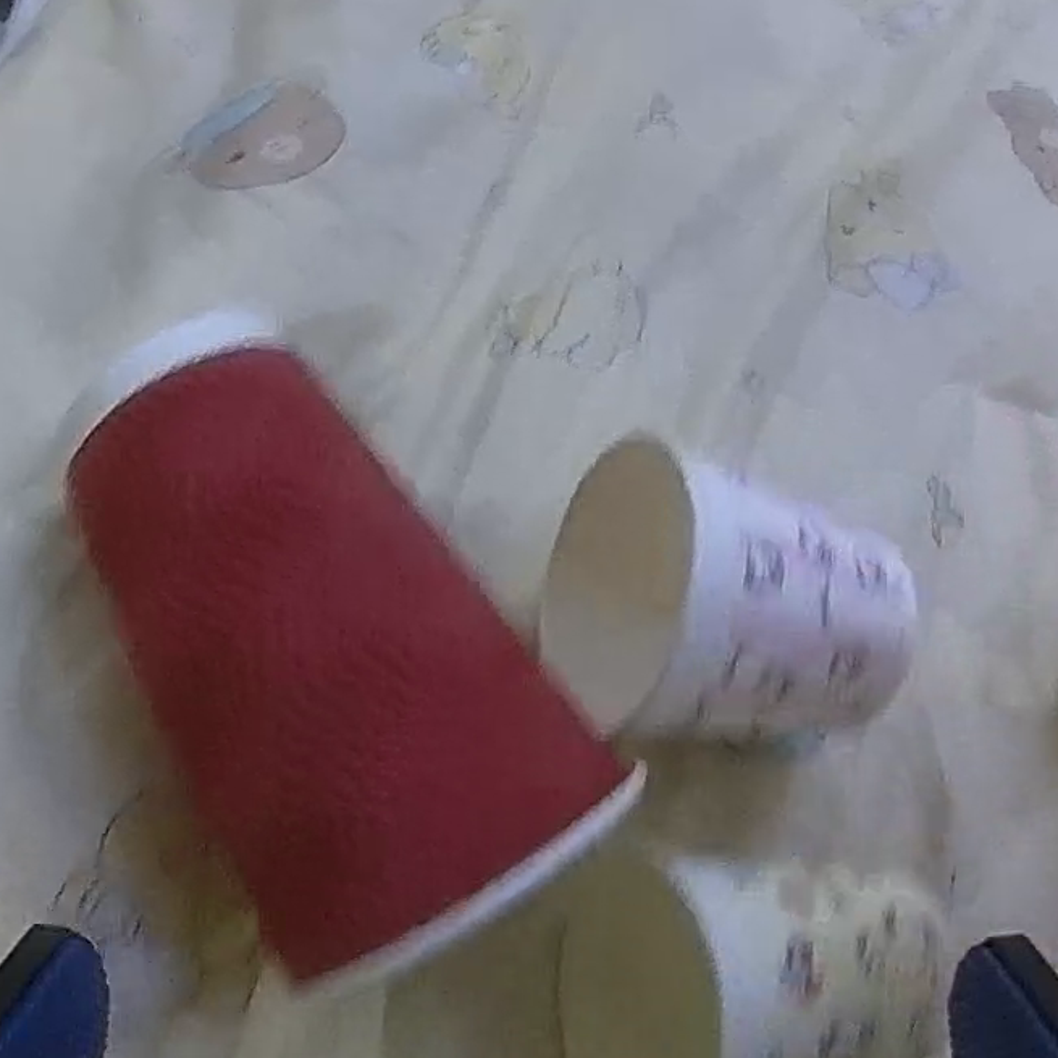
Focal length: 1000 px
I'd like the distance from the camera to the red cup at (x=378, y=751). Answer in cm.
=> 17.0 cm.
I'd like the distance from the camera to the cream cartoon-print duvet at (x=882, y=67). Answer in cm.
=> 35.5 cm.
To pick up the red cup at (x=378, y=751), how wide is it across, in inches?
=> 2.7 in.
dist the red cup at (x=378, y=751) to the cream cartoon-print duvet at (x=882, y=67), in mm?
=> 373 mm.
